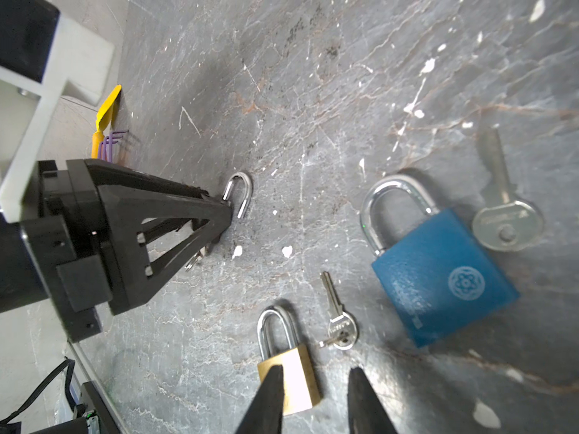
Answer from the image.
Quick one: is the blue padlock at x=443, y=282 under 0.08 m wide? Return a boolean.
true
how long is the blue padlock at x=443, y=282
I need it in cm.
5.9 cm
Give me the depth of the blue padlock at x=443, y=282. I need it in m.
0.088 m
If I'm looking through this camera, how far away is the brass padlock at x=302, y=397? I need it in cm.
12.7 cm
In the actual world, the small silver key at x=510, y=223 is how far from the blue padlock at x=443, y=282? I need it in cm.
3.0 cm
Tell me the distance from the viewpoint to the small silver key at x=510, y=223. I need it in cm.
8.9 cm
